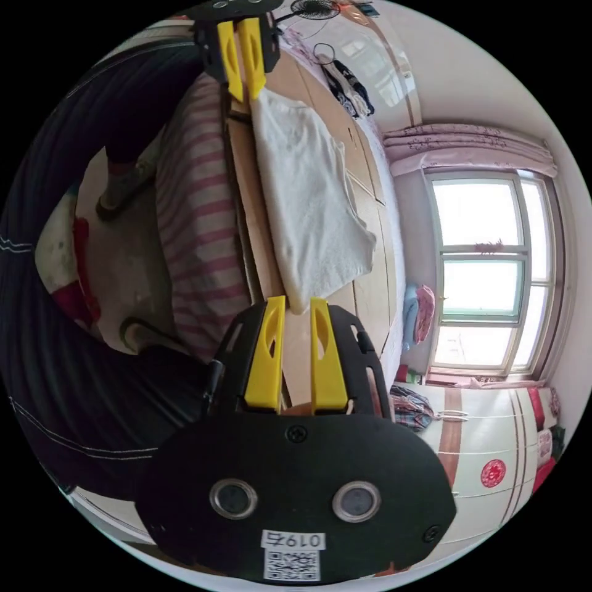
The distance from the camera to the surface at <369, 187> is 0.698 metres.
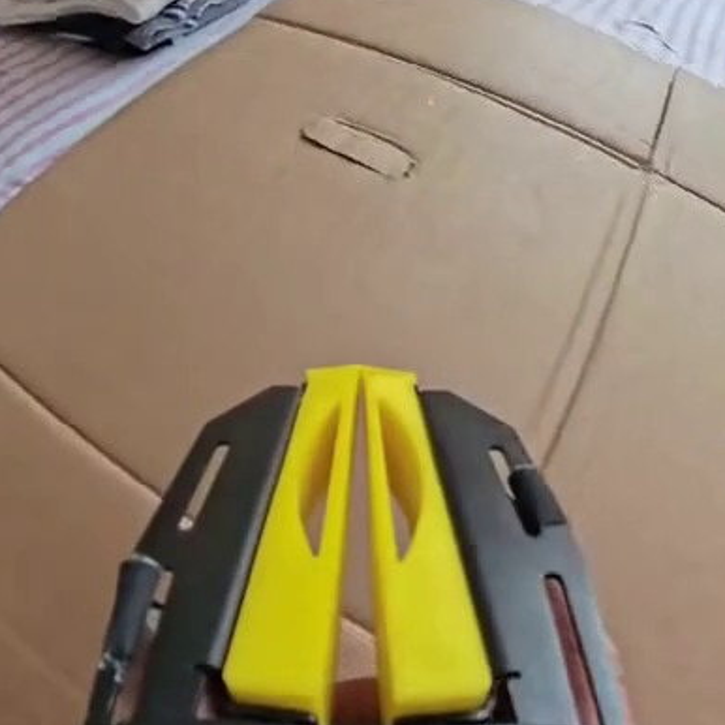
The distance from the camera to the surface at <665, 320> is 0.455 metres.
